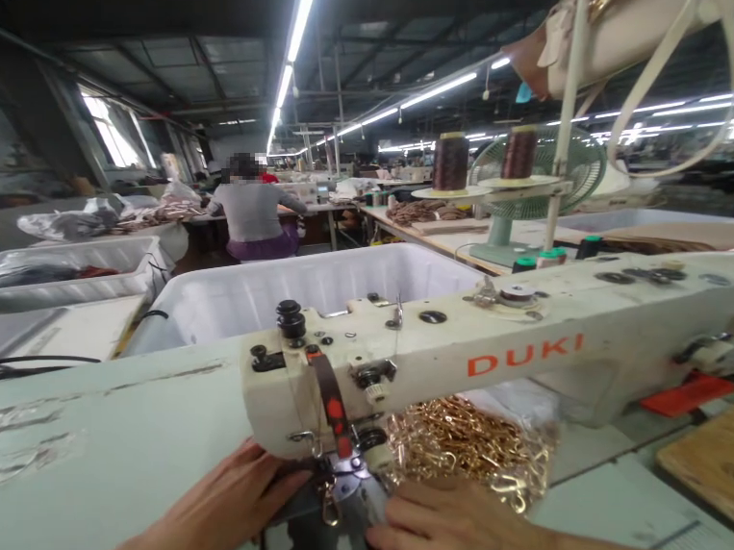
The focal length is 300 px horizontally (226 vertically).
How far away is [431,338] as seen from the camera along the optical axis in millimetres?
219

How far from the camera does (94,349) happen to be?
23.00 inches

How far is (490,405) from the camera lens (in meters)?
0.336

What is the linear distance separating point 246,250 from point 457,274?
1.266m

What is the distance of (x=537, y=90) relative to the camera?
52.4 cm

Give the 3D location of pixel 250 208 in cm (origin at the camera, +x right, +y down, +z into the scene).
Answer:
(-64.6, -49.1, 158.3)

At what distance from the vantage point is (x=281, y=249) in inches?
73.78

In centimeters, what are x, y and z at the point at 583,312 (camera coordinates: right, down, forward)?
(17.3, 4.0, 25.1)

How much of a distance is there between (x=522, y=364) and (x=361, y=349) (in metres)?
0.132

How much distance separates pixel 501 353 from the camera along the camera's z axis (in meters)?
0.231

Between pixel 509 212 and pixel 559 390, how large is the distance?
29.84 inches

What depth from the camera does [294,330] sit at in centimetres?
21.5

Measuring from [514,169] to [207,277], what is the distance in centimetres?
104.2

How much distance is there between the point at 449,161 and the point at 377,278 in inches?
35.79

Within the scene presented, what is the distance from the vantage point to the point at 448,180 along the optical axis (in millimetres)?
469

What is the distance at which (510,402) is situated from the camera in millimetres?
331

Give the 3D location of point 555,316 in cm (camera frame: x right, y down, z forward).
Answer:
(14.7, 4.3, 24.3)
